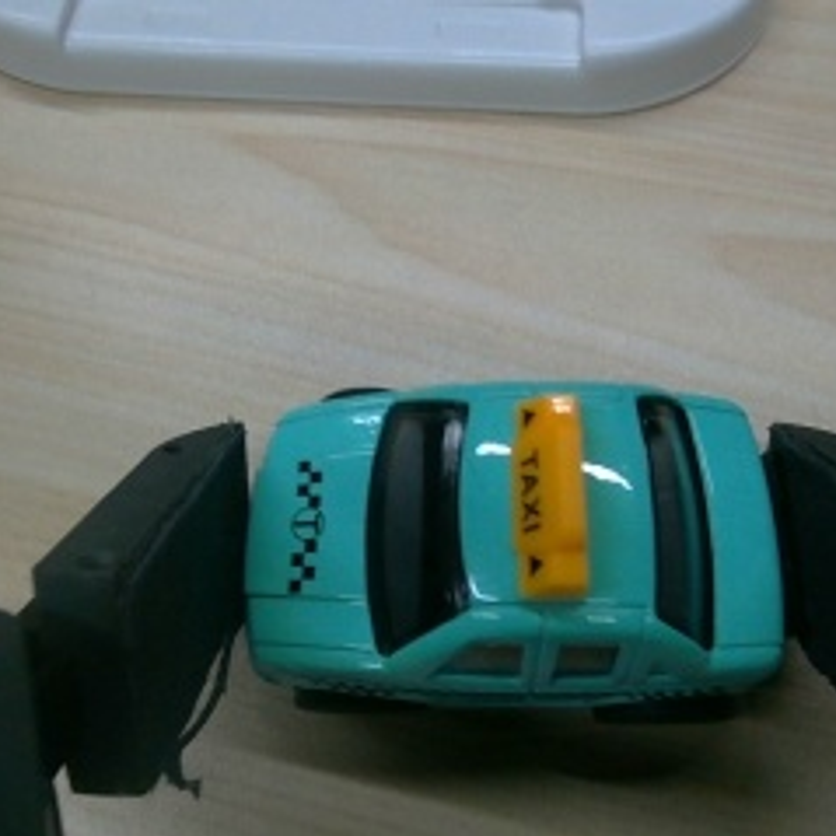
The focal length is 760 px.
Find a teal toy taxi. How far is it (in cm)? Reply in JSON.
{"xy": [508, 550], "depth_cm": 7.3}
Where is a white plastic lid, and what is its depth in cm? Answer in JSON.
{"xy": [571, 57], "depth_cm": 13.2}
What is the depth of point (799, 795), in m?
0.095
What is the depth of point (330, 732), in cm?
9.9
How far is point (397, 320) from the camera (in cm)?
12.4
